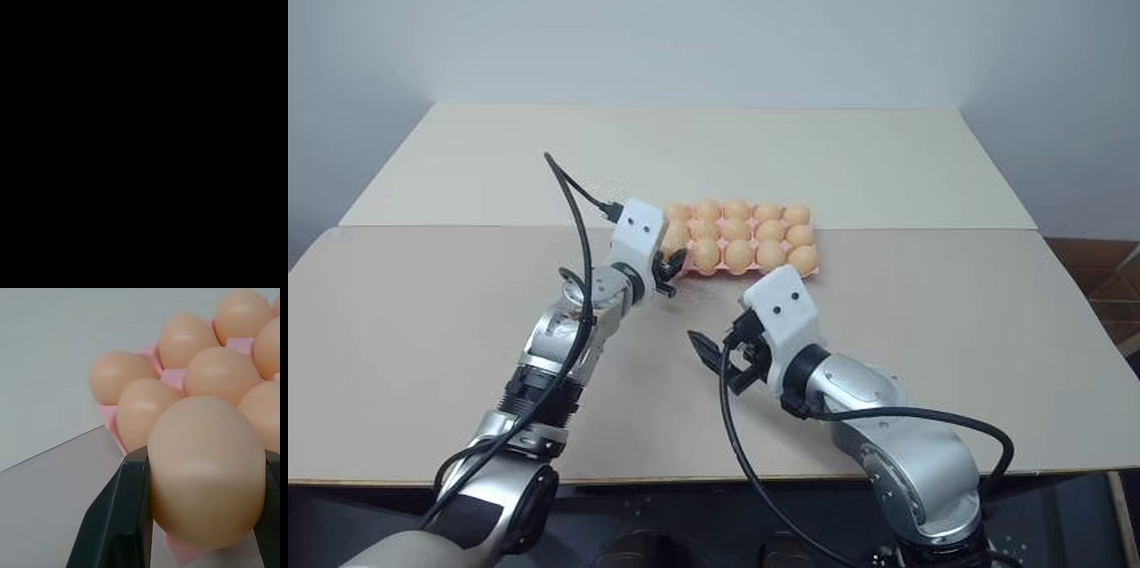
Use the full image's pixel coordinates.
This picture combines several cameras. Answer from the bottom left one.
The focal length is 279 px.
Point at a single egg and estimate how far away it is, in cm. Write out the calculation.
Position in the image: (206, 468)
Endpoints: (151, 477), (265, 468)
Size in pixels = √((265 - 151)² + (477 - 468)²) = 114 px
True size ≈ 3.2 cm
Depth = focal length × true size / size in pixels = 279 × 3.2 / 114 = 7.8 cm
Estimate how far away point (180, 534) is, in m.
0.078
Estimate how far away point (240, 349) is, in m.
0.166
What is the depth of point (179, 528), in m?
0.077
